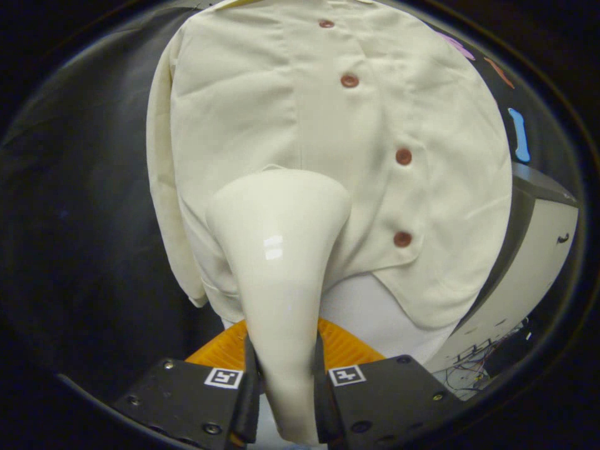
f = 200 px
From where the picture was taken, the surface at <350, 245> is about 16.6 centimetres away.
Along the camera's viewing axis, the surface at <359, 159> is 14.6 centimetres out.
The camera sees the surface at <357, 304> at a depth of 19.4 centimetres.
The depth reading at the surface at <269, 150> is 14.7 centimetres.
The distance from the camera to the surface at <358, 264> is 18.0 centimetres.
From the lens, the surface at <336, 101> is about 13.4 centimetres away.
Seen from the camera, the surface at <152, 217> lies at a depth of 33.0 centimetres.
